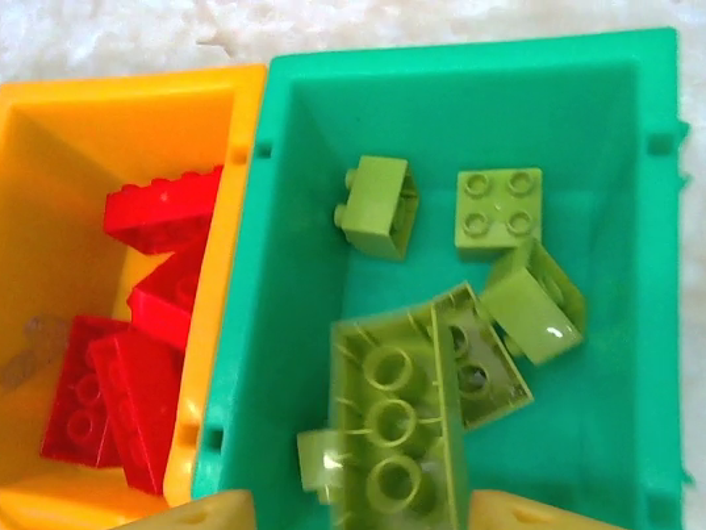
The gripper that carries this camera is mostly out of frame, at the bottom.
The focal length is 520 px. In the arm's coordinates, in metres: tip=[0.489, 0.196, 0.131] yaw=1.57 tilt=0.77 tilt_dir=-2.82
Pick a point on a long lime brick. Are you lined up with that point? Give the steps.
Long lime brick: pixel (392, 447)
Going straight down, the gripper lands at: (419, 498)
Gap right in the picture ≈ -0.008 m
Gap up in the picture ≈ 0.015 m
Picture right, in the arm's axes = (cos(yaw), sin(yaw)) = (cos(1.57), sin(1.57)) = (0.001, 1.000)
Picture up, in the arm's axes = (-sin(yaw), cos(yaw)) = (-1.000, 0.001)
Move = gap right × picture right + gap up × picture up = -0.008 × (0.001, 1.000) + 0.015 × (-1.000, 0.001) = (-0.015, -0.008) m
Target = tip + move = (0.489, 0.196) + (-0.015, -0.008) = (0.474, 0.188) m
Distance to move = √((-0.015)² + (-0.008)²) = 0.017 m
Lined up (within 0.02 m)? 0.017 < 0.02, so yes
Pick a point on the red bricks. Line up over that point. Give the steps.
Red bricks: pixel (136, 382)
Going straight down, the gripper lands at: (419, 498)
Gap right in the picture ≈ -0.109 m
Gap up in the picture ≈ 0.040 m
Picture right, in the arm's axes = (cos(yaw), sin(yaw)) = (cos(1.57), sin(1.57)) = (0.001, 1.000)
Picture up, in the arm's axes = (-sin(yaw), cos(yaw)) = (-1.000, 0.001)
Move = gap right × picture right + gap up × picture up = -0.109 × (0.001, 1.000) + 0.040 × (-1.000, 0.001) = (-0.040, -0.109) m
Target = tip + move = (0.489, 0.196) + (-0.040, -0.109) = (0.449, 0.087) m
Distance to move = √((-0.040)² + (-0.109)²) = 0.116 m
Lined up before the move (within 0.02 m)? 0.116 ≥ 0.02, so no
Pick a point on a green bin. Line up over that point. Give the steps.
Green bin: pixel (596, 132)
Going straight down, the gripper lands at: (419, 498)
Gap right in the picture ≈ 0.060 m
Gap up in the picture ≈ 0.111 m
Picture right, in the arm's axes = (cos(yaw), sin(yaw)) = (cos(1.57), sin(1.57)) = (0.001, 1.000)
Picture up, in the arm's axes = (-sin(yaw), cos(yaw)) = (-1.000, 0.001)
Move = gap right × picture right + gap up × picture up = 0.060 × (0.001, 1.000) + 0.111 × (-1.000, 0.001) = (-0.111, 0.060) m
Target = tip + move = (0.489, 0.196) + (-0.111, 0.060) = (0.378, 0.256) m
Distance to move = √((-0.111)² + 0.060²) = 0.126 m
Lined up before the move (within 0.02 m)? 0.126 ≥ 0.02, so no
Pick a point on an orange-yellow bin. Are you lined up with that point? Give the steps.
Orange-yellow bin: pixel (17, 263)
Going straight down, the gripper lands at: (419, 498)
Gap right in the picture ≈ -0.157 m
Gap up in the picture ≈ 0.087 m
Picture right, in the arm's axes = (cos(yaw), sin(yaw)) = (cos(1.57), sin(1.57)) = (0.001, 1.000)
Picture up, in the arm's axes = (-sin(yaw), cos(yaw)) = (-1.000, 0.001)
Move = gap right × picture right + gap up × picture up = -0.157 × (0.001, 1.000) + 0.087 × (-1.000, 0.001) = (-0.087, -0.157) m
Target = tip + move = (0.489, 0.196) + (-0.087, -0.157) = (0.402, 0.039) m
Distance to move = √((-0.087)² + (-0.157)²) = 0.179 m
Lined up (within 0.02 m)? 0.179 ≥ 0.02, so no
